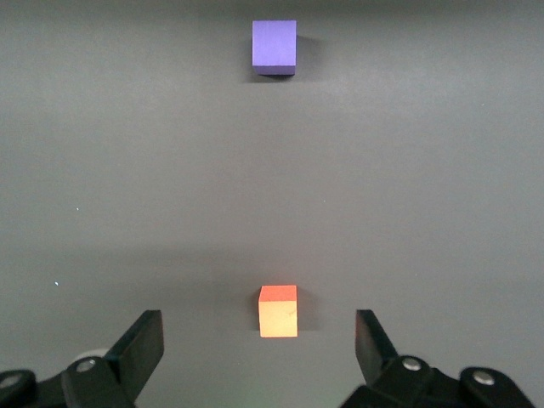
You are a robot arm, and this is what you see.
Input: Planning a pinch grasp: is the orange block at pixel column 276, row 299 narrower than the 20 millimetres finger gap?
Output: Nope.
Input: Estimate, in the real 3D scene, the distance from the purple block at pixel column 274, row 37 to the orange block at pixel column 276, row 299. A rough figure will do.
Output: Approx. 393 millimetres.
